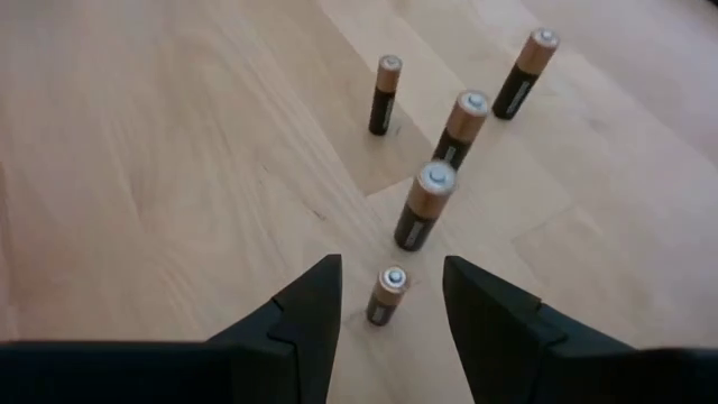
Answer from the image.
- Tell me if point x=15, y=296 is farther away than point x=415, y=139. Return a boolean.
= False
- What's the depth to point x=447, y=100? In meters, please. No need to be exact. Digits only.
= 0.20
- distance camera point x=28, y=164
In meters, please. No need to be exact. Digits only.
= 0.16
